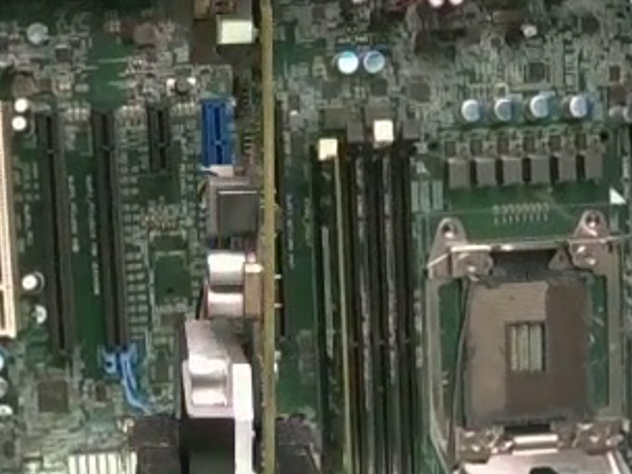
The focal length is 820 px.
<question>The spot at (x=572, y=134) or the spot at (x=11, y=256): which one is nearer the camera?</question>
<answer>the spot at (x=11, y=256)</answer>
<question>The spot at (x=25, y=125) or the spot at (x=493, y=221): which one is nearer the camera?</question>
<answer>the spot at (x=25, y=125)</answer>
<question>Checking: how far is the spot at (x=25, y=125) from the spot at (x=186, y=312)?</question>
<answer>92 mm</answer>
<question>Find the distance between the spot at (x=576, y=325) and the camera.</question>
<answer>338 mm</answer>
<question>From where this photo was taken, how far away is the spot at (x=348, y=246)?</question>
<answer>316 mm</answer>
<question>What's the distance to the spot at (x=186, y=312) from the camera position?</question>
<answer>310 mm</answer>
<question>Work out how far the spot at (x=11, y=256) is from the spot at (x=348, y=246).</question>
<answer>125 mm</answer>
